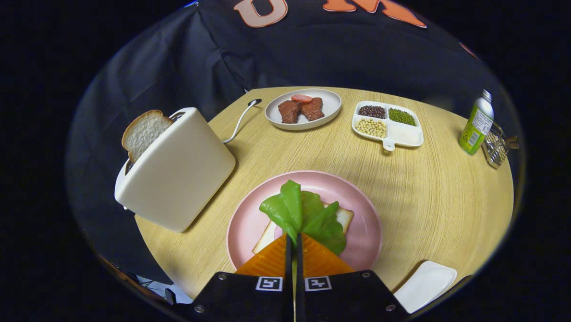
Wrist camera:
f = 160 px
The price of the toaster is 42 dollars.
1. What's the distance from my viewpoint to pixel <413, 150>?
I'd estimate 0.240 m.
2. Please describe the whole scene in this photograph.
A gripper holds green leaves over bread on a pink plate. Around it on a table are a white toaster with bread in it, a dish of brown food, a divided white dish of beans or similar items, and a green spray can or bottle. Dark fabric hangs behind the table.
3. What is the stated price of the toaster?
42 dollars
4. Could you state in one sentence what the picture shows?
The picture shows a robotic or hand-held gripper positioning green leaves above bread on a plate, with a toaster and other food items nearby.
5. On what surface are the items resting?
They are resting on a light wood-look table.
